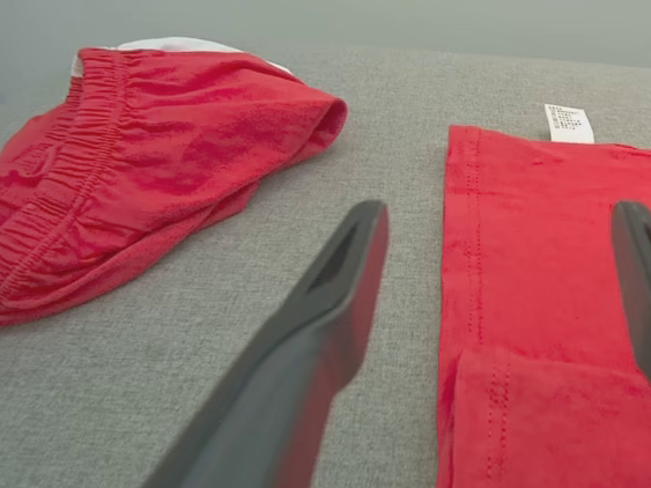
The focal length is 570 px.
<question>How do point 633,125 and point 346,471 compare, which is closer to the camera?</question>
<answer>point 346,471</answer>
<question>What distance is point 408,301 from the camera at? (in cm) Digits only.</question>
<answer>23.9</answer>
<question>Find the distance between point 45,20 and the camera. (in cm) Digits only.</question>
<answer>83.6</answer>
<question>How far does the camera sit from point 308,361? (in cm) Digits only.</question>
<answer>7.8</answer>
